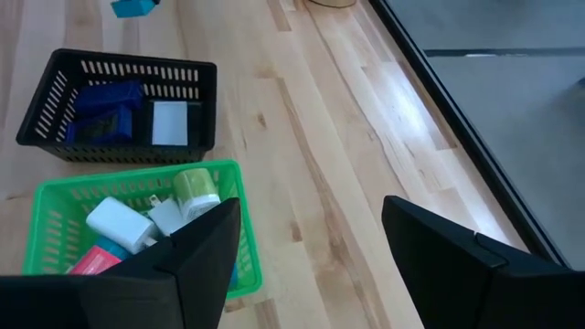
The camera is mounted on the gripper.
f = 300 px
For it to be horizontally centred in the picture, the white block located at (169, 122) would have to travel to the right.
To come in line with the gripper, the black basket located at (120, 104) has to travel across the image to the right.
